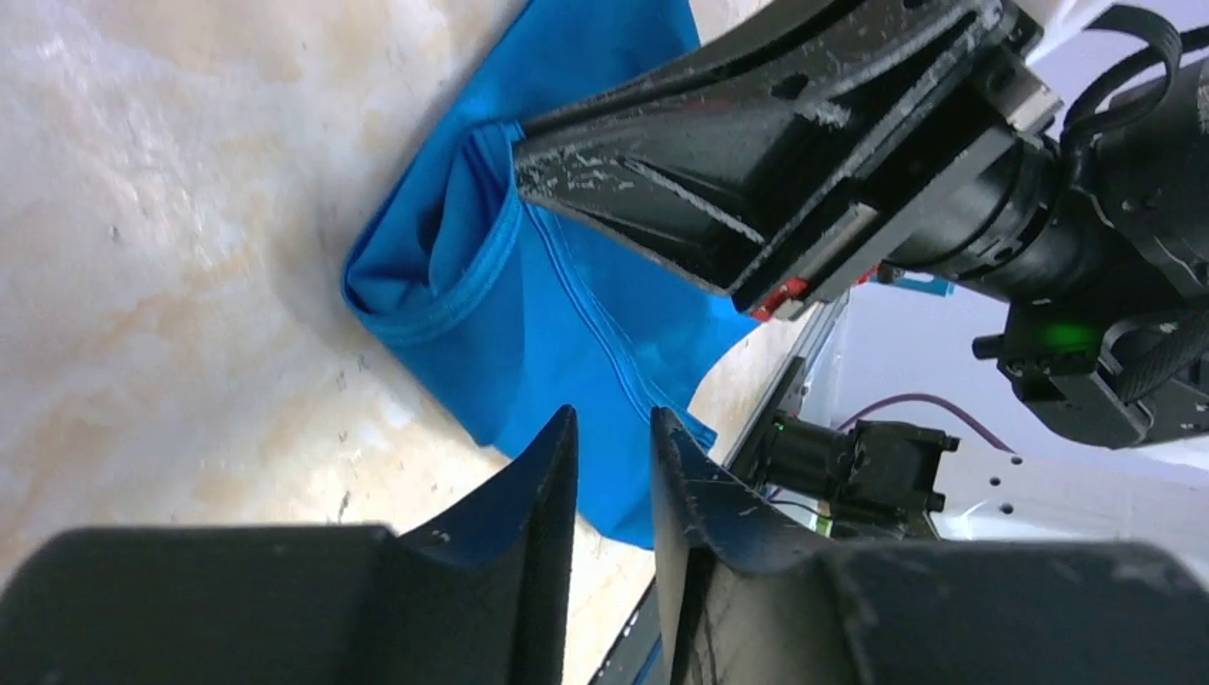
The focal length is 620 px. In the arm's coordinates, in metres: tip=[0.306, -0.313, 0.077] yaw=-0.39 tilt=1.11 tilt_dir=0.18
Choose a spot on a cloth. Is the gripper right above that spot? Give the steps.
Cloth: at (472, 324)
Going straight down, the gripper lands at: (456, 377)
Gap right in the picture ≈ 0.002 m
Gap up in the picture ≈ 0.016 m
Picture right, in the arm's axes = (cos(yaw), sin(yaw)) = (cos(-0.39), sin(-0.39)) = (0.925, -0.380)
Picture up, in the arm's axes = (-sin(yaw), cos(yaw)) = (0.380, 0.925)
Move = gap right × picture right + gap up × picture up = 0.002 × (0.925, -0.380) + 0.016 × (0.380, 0.925) = (0.008, 0.014) m
Target = tip + move = (0.306, -0.313) + (0.008, 0.014) = (0.314, -0.299) m
Length of the move = √(0.008² + 0.014²) = 0.016 m
Lined up (within 0.02 m)? 0.016 < 0.02, so yes
